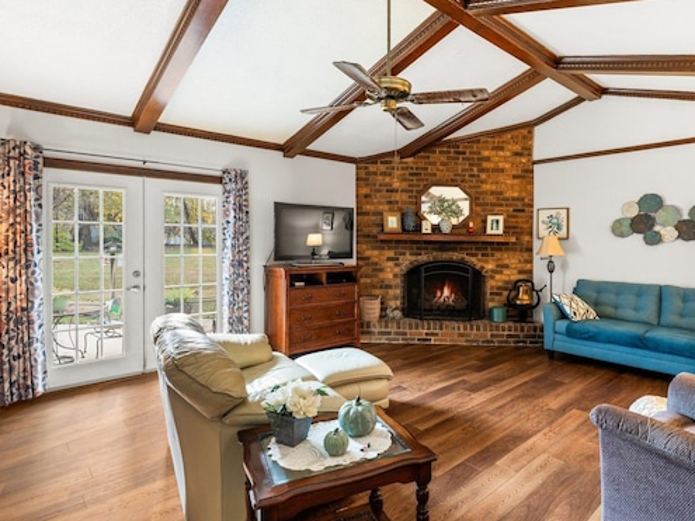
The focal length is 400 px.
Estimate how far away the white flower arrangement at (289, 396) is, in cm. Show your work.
Edge pixels: (249, 396), (321, 403)
Real size ≈ 28.4 cm
Apparent size = sqrt((321 - 249)^2 + (403 - 396)^2) = 72 px
Depth = focal length * real size / apparent size = 400 * 28.4 / 72 = 157.8 cm
